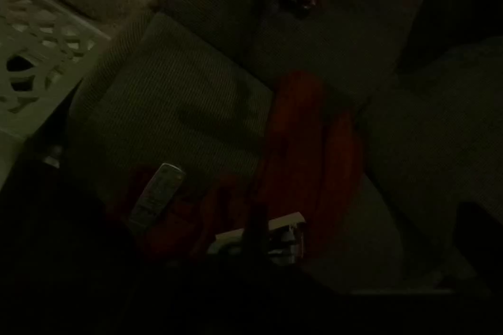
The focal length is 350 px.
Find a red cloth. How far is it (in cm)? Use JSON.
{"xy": [296, 143], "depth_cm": 72.6}
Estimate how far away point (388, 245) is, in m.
0.869
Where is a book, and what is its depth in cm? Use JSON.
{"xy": [286, 237], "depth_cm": 68.3}
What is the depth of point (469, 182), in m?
0.726
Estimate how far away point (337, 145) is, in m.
0.798
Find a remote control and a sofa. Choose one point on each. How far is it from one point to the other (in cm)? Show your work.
Remote control: at (158, 195), depth ≈ 61.8 cm
Sofa: at (163, 104), depth ≈ 61.5 cm
Gap in the image plane ≈ 16.0 cm
Depth gap = 61.8 - 61.5 = 0.3 cm
Straight-line distance = √(gap in the image plane² + depth gap²) = √(16.0² + 0.3²) = 16.0 cm
